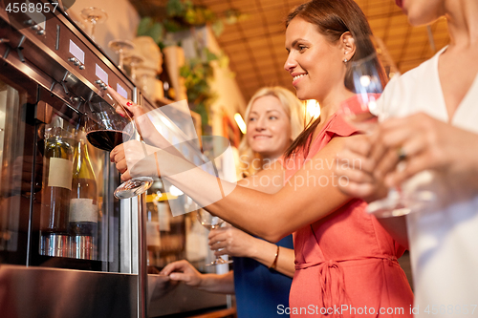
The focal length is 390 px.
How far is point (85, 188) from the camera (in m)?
1.057
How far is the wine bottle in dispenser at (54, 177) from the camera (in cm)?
92.9
